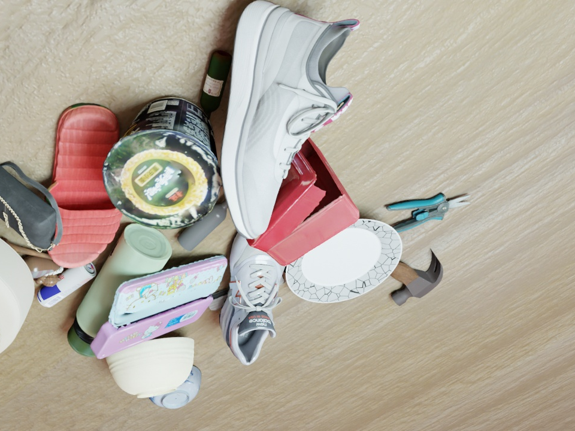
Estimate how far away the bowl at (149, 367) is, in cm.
91.6
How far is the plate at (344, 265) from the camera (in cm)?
87.8
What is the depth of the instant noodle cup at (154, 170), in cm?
65.7
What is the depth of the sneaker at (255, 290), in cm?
84.0
